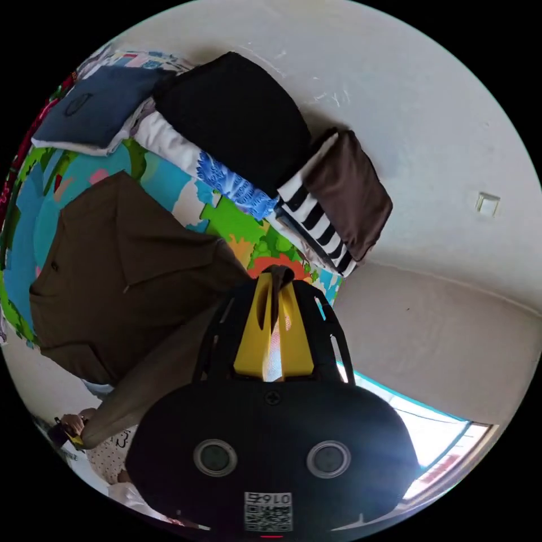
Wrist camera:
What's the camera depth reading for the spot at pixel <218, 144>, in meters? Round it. 0.24m from the camera.
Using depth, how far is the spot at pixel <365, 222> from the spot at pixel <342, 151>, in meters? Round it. roughly 0.21m
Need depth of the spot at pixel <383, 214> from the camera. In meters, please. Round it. Estimated at 0.44m.
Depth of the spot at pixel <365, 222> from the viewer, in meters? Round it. The depth is 0.41m.
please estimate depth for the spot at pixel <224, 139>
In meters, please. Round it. The spot at pixel <224, 139> sits about 0.23m away.
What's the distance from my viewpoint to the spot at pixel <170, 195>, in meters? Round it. Approximately 0.32m.
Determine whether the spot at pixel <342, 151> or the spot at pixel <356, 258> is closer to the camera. The spot at pixel <342, 151>, by the look of it.
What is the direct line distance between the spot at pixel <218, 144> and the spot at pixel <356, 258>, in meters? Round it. approx 0.49m
